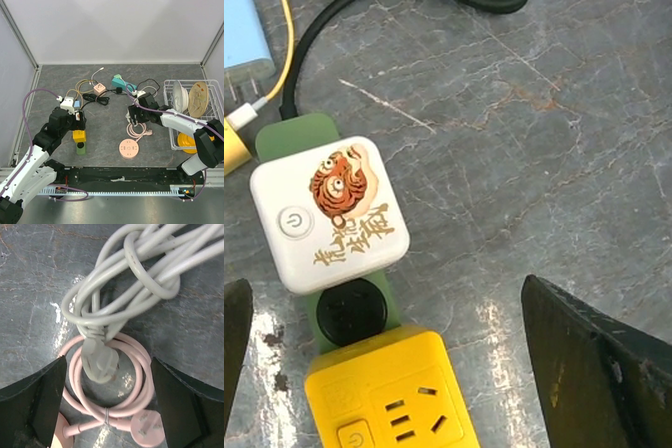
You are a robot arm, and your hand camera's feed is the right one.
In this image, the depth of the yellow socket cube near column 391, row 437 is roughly 19.4 centimetres.
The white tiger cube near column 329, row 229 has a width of 5.6 centimetres.
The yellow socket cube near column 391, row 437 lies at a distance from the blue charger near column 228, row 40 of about 22.5 centimetres.
